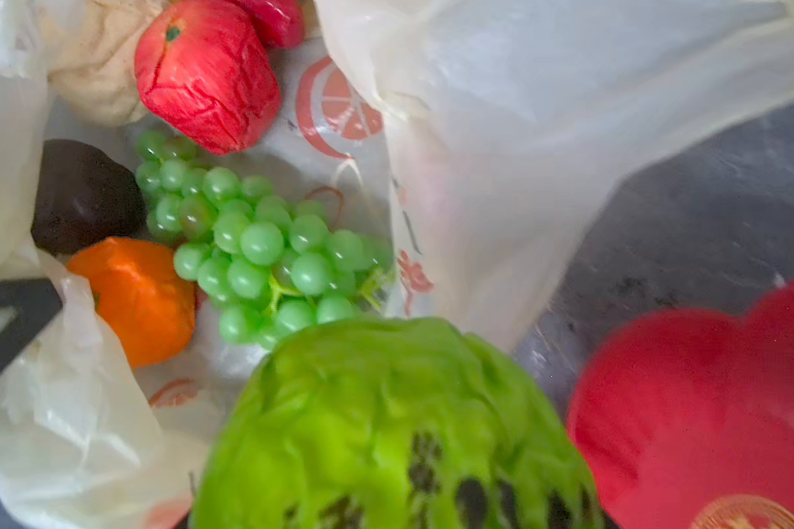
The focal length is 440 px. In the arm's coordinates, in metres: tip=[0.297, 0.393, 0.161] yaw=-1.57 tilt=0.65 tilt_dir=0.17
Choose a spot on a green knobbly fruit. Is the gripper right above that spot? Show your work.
Green knobbly fruit: pixel (391, 472)
Spot straight below the gripper: (398, 502)
Gap right in the image ≈ 0.004 m
Gap up in the image ≈ 0.017 m
Image right, in the arm's axes = (cos(yaw), sin(yaw)) = (cos(-1.57), sin(-1.57)) = (0.001, -1.000)
Image up, in the arm's axes = (-sin(yaw), cos(yaw)) = (1.000, 0.001)
Move = gap right × image right + gap up × image up = 0.004 × (0.001, -1.000) + 0.017 × (1.000, 0.001) = (0.017, -0.004) m
New position = tip + move = (0.297, 0.393) + (0.017, -0.004) = (0.314, 0.389) m
Distance to move = √(0.017² + (-0.004)²) = 0.017 m
Lined up (within 0.02 m)? 0.017 < 0.02, so yes
